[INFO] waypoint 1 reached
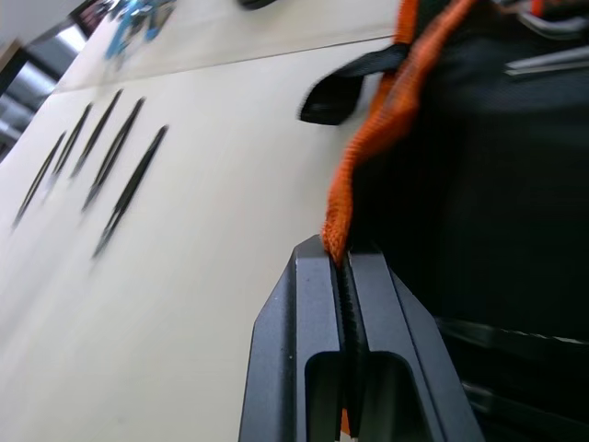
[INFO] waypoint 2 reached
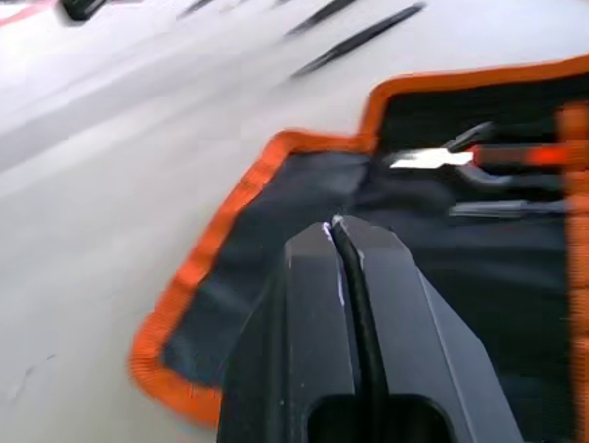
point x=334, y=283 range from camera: 71mm
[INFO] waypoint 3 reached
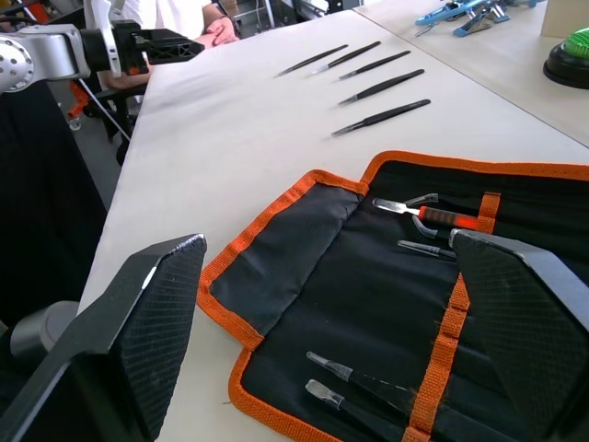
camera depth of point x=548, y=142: 266mm
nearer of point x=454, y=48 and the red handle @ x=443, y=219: the red handle @ x=443, y=219
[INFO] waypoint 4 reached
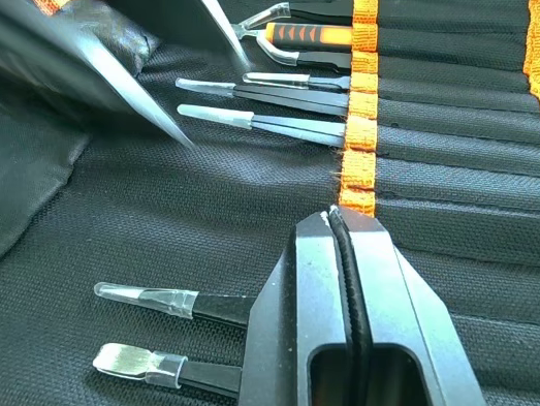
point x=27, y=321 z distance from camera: 99mm
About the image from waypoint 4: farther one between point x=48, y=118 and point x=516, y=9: point x=516, y=9
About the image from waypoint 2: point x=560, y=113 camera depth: 215mm
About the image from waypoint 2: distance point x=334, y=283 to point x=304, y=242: 14mm
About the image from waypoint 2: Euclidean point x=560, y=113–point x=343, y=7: 213mm
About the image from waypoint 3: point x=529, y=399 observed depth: 69mm
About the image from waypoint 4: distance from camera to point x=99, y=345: 96mm
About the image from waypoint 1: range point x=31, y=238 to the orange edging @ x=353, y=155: 366mm
